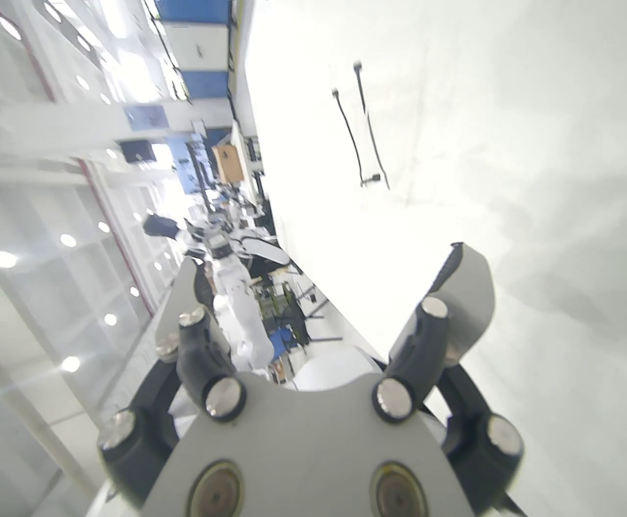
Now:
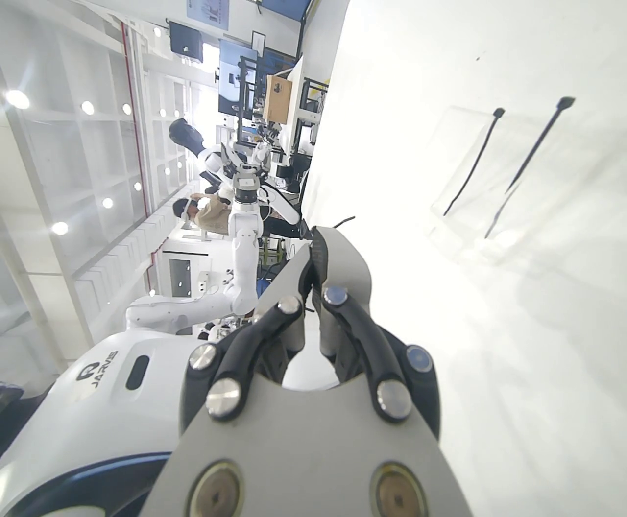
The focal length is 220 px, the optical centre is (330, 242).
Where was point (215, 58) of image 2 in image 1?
[167, 154]
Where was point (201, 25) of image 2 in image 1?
[145, 133]
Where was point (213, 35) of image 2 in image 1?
[159, 137]
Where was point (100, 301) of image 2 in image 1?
hidden
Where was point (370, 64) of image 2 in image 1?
[274, 102]
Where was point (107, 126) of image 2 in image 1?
[90, 249]
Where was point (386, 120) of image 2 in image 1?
[300, 136]
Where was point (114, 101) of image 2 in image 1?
[91, 225]
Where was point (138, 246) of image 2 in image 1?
[152, 350]
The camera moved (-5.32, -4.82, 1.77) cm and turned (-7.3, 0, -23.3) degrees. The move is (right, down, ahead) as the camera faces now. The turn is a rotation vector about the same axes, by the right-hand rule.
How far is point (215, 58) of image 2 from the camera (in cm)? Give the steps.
Match in image 1: (167, 154)
Lens distortion: small
With the camera's turn undone = (167, 154) rotated by (7.3, 0, 23.3) degrees = (212, 56)
Parallax in x = 212 - 215 = -3 px, too small to triangulate
Depth by eye ≈ 391.2 cm
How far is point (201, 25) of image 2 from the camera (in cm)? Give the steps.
Match in image 1: (145, 133)
Lens distortion: small
With the camera's turn undone = (145, 133) rotated by (7.3, 0, 23.3) degrees = (197, 23)
Parallax in x = 197 - 201 = -4 px, too small to triangulate
Depth by eye ≈ 354.0 cm
